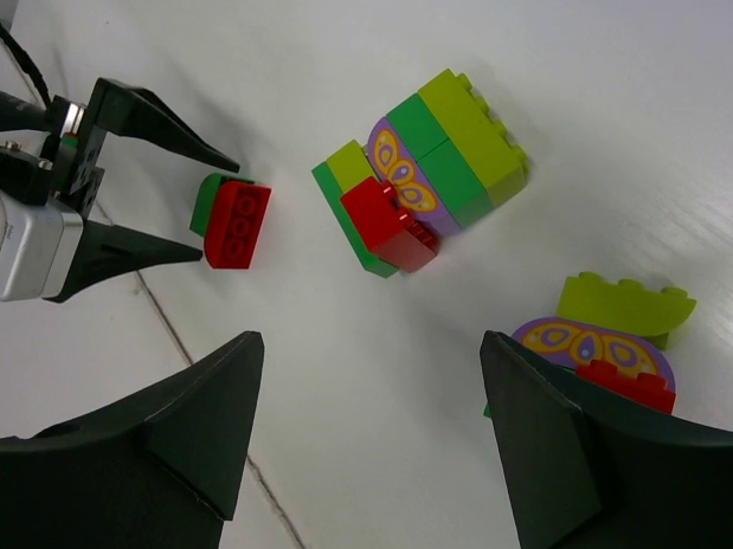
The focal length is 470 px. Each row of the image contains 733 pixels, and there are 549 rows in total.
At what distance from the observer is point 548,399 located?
9.2 cm

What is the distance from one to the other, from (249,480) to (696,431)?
333 millimetres

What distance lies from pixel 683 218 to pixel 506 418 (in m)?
0.136

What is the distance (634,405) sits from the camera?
8.5 cm

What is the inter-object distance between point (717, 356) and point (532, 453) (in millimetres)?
137

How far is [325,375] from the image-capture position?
30.7 centimetres

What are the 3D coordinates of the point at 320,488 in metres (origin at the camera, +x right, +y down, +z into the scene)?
(-0.031, 0.142, 0.309)

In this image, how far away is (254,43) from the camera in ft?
1.143

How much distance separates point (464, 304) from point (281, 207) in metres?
0.153

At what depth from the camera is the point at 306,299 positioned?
0.317 m

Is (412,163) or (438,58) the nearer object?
(412,163)

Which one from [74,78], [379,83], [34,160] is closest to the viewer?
[34,160]

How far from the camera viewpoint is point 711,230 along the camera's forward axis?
18.7cm

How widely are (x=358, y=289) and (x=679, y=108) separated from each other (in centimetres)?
18.8

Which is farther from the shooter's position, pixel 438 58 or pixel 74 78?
pixel 74 78

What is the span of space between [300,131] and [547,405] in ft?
0.893

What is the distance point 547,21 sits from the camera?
226mm

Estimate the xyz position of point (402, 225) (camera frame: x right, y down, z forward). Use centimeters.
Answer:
(1.6, -2.2, 20.6)

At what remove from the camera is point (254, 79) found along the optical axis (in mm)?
348

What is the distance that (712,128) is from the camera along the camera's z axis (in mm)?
187

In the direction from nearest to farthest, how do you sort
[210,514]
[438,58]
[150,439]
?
[150,439]
[210,514]
[438,58]

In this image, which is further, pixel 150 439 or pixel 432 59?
pixel 432 59

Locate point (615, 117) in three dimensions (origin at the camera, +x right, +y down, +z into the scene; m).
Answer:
(0.113, -0.072, 0.208)
